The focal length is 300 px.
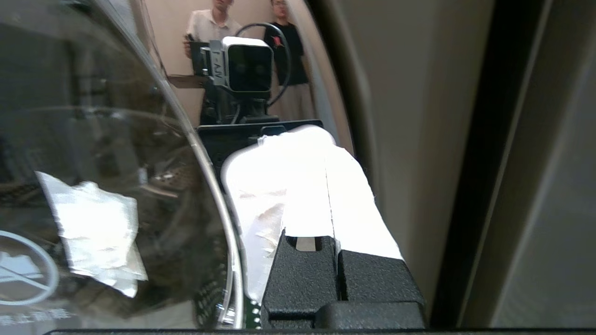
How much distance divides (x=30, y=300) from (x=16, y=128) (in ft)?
0.34

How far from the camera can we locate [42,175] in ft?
0.47

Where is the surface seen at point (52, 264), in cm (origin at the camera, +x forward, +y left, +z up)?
(16.0, 13.2, -5.3)

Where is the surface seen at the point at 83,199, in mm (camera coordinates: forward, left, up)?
(152, 109, -17)

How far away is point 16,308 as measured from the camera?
0.17 meters

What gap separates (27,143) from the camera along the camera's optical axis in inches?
5.31

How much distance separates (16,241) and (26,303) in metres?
0.04

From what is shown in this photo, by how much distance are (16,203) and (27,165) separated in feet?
0.08

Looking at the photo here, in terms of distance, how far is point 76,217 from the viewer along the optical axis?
0.499 ft

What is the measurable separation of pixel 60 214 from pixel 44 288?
5.2cm

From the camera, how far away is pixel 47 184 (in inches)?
5.67

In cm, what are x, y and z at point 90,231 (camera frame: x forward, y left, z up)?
(15.6, 10.9, -3.4)

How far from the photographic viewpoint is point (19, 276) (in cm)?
16.1

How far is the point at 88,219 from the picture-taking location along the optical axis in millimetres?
154

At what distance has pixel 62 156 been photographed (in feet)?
0.47

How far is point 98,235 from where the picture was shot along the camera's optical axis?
0.16m
